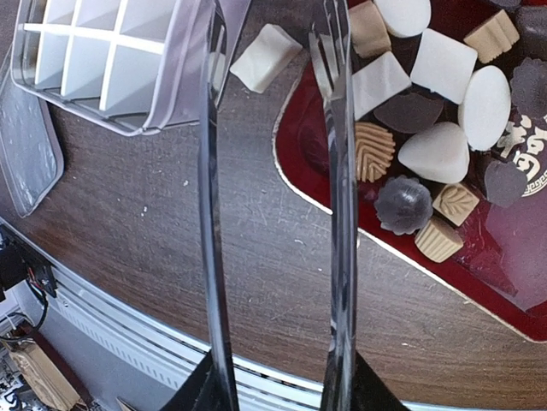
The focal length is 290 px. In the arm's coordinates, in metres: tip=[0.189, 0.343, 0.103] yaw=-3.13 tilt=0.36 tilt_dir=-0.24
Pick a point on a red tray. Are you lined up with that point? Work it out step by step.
Red tray: pixel (497, 270)
Going straight down, the gripper lands at: (333, 247)
Error right in the image ≈ 0.107 m
Error up in the image ≈ -0.005 m
Image right, in the arm's axes = (cos(yaw), sin(yaw)) = (cos(-3.13), sin(-3.13)) = (-1.000, -0.012)
Image up, in the arm's axes = (-sin(yaw), cos(yaw)) = (0.012, -1.000)
Move = error right × image right + error up × image up = 0.107 × (-1.000, -0.012) + (-0.005) × (0.012, -1.000) = (-0.107, 0.004) m
Target = tip + move = (0.189, 0.343) + (-0.107, 0.004) = (0.082, 0.347) m
Length of the move = √((-0.107)² + 0.004²) = 0.107 m
Lined up (within 0.02 m)? 0.107 ≥ 0.02, so no
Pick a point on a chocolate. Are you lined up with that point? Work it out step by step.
Chocolate: pixel (403, 205)
Going straight down, the gripper lands at: (333, 247)
Error right in the image ≈ 0.037 m
Error up in the image ≈ 0.038 m
Image right, in the arm's axes = (cos(yaw), sin(yaw)) = (cos(-3.13), sin(-3.13)) = (-1.000, -0.012)
Image up, in the arm's axes = (-sin(yaw), cos(yaw)) = (0.012, -1.000)
Move = error right × image right + error up × image up = 0.037 × (-1.000, -0.012) + 0.038 × (0.012, -1.000) = (-0.037, -0.038) m
Target = tip + move = (0.189, 0.343) + (-0.037, -0.038) = (0.152, 0.305) m
Length of the move = √((-0.037)² + (-0.038)²) = 0.053 m
Lined up (within 0.02 m)? 0.053 ≥ 0.02, so no
